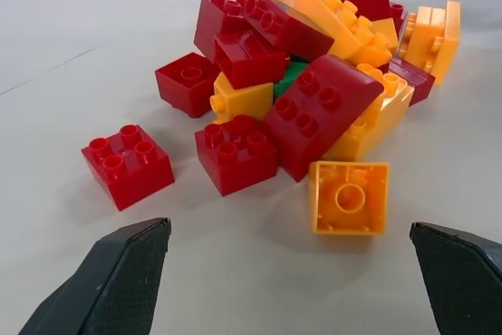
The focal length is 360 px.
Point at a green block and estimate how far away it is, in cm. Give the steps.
Location: (288, 76)
Edge pixels: (273, 94), (300, 62)
Size in pixels = √((300 − 273)² + (94 − 62)²) = 42 px
Physical size ≈ 2.2 cm
Depth = focal length × physical size ÷ size in pixels = 360 × 2.2 ÷ 42 = 18.9 cm
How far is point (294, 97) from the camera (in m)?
0.166
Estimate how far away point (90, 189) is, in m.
0.182
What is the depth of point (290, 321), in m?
0.134
